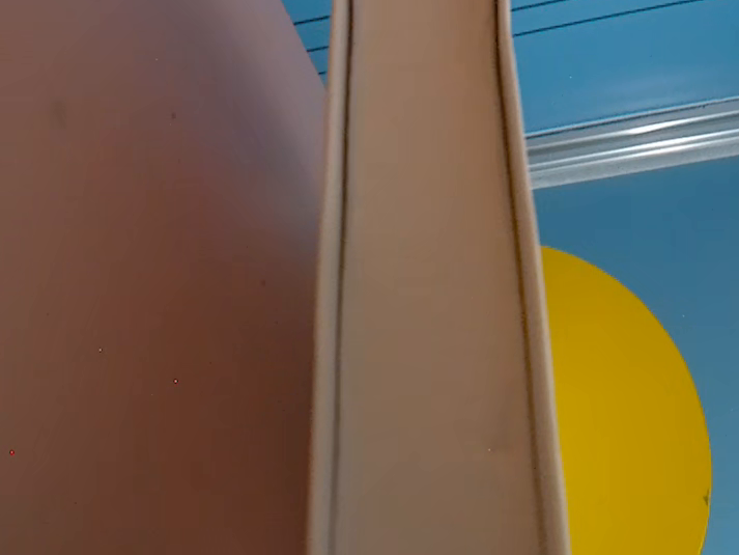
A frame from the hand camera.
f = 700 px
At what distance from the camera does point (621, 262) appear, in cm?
71 centimeters
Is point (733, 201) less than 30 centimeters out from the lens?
no
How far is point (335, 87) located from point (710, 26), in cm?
58 centimeters
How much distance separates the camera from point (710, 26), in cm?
55 centimeters
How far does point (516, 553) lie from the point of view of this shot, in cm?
7 centimeters
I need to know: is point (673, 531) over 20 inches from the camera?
no
